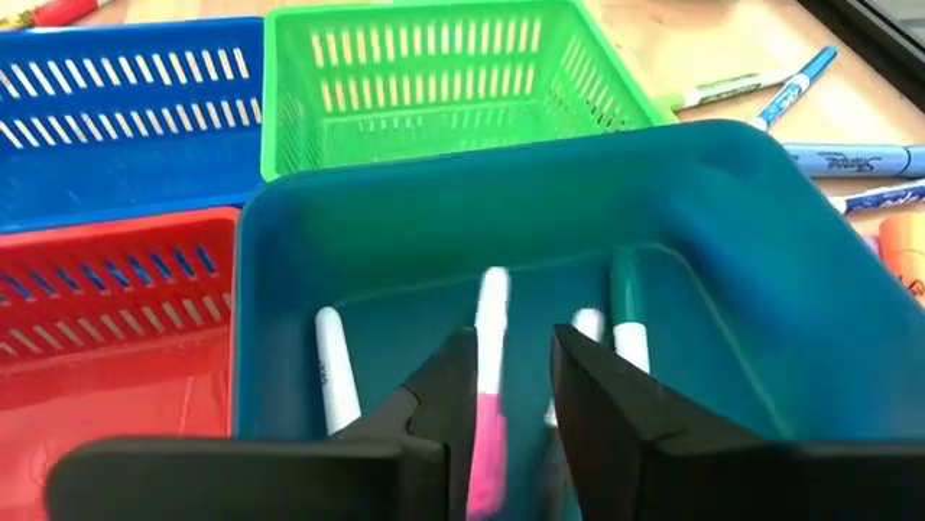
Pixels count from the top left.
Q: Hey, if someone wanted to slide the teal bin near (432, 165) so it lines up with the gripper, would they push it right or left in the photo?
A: right
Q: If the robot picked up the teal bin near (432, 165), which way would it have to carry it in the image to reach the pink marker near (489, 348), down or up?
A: down
